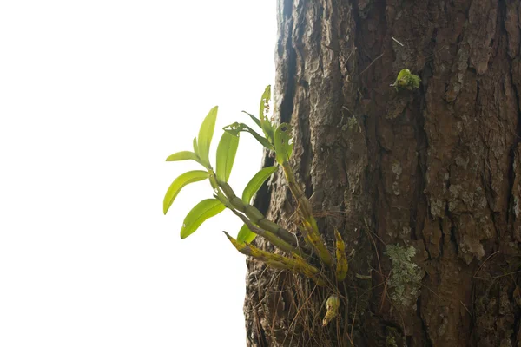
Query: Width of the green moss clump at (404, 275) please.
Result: ~4.4 centimeters
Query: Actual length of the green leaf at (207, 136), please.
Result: ~8.2 centimeters
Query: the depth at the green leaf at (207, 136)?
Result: ~100.1 centimeters
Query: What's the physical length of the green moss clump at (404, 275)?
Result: ~8.3 centimeters
